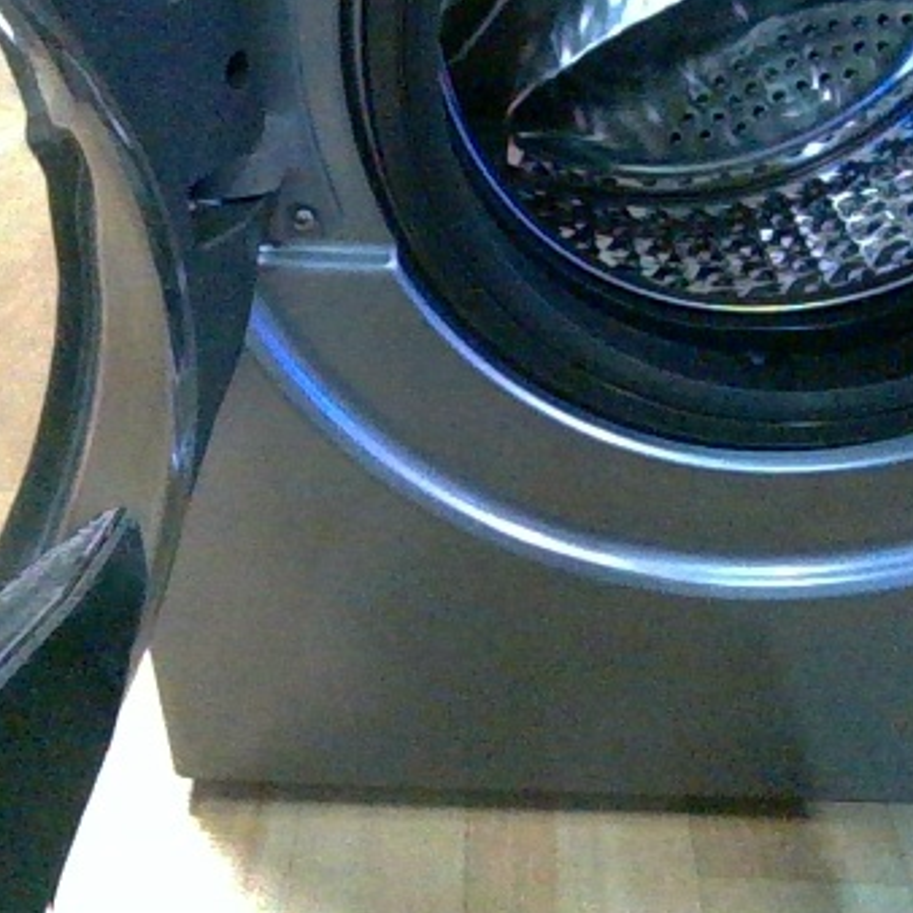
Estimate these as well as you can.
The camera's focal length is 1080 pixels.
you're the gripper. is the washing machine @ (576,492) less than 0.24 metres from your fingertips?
no

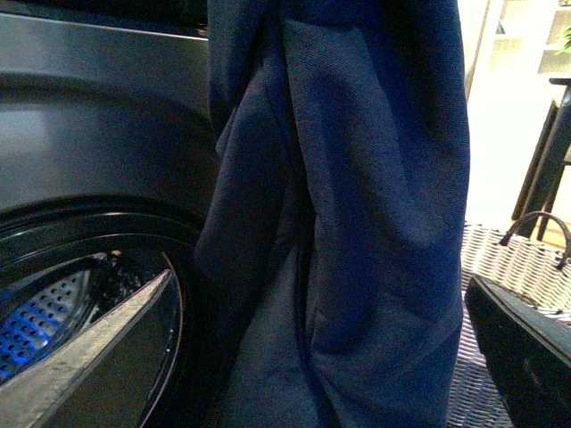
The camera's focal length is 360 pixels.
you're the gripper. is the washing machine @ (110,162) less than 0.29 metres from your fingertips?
yes

